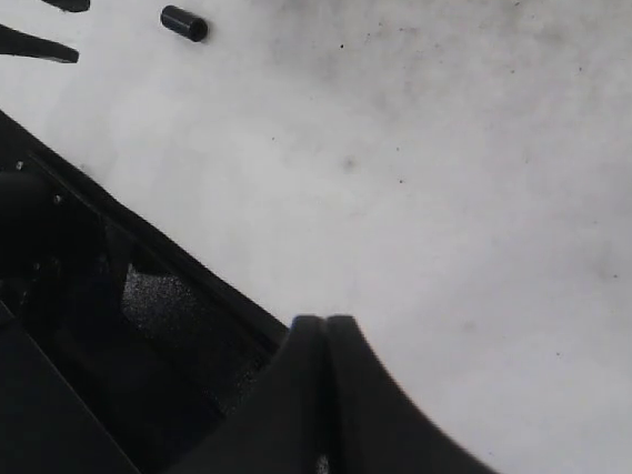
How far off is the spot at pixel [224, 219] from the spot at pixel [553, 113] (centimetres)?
23.5

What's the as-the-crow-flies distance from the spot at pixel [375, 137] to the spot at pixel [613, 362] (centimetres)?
17.4

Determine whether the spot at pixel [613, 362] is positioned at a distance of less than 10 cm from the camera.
nope

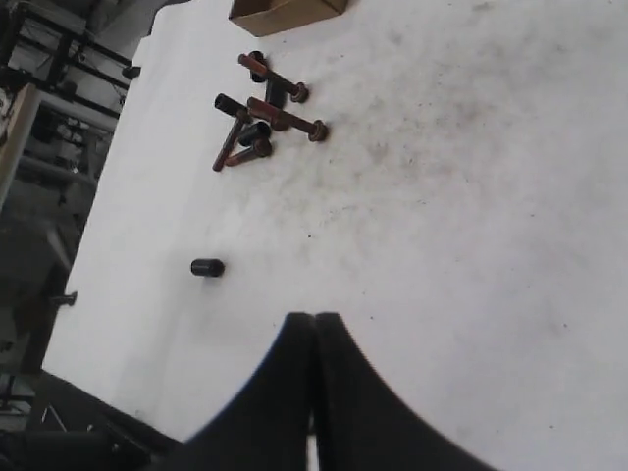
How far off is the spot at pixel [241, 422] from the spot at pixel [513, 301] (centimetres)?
22.0

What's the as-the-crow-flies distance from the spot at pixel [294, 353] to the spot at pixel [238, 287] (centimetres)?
34.1

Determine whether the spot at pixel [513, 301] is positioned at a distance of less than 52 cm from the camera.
yep

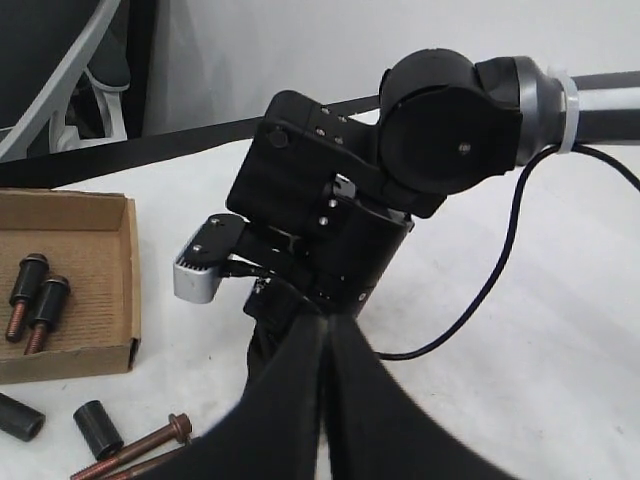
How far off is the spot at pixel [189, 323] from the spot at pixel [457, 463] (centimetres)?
37.2

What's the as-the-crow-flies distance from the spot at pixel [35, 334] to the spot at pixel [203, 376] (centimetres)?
12.0

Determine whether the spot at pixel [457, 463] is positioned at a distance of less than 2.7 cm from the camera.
nope

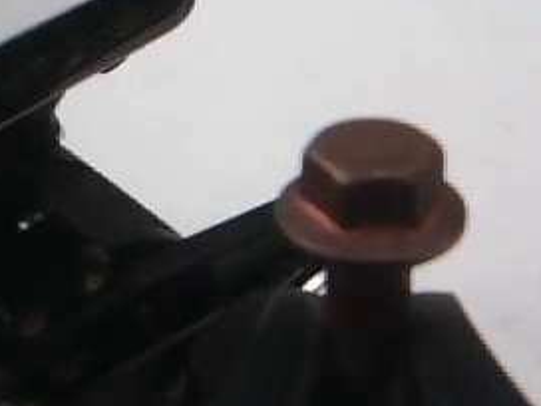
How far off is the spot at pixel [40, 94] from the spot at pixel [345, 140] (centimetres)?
9.1

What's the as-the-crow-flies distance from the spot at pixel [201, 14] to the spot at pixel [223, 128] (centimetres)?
11.8

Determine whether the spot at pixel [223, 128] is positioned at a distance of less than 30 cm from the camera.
nope

